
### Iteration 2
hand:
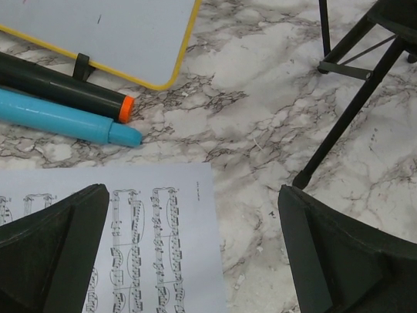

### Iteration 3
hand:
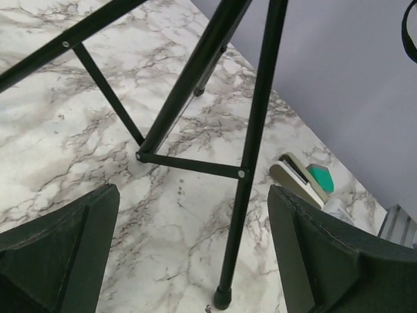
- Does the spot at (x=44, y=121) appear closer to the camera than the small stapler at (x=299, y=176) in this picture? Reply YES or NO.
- YES
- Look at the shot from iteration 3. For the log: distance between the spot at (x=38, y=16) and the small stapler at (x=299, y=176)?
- Close to 470 millimeters.
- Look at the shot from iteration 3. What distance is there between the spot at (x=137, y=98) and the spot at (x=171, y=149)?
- ~96 millimeters
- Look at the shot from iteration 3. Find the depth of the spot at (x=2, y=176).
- 288 millimeters, roughly.
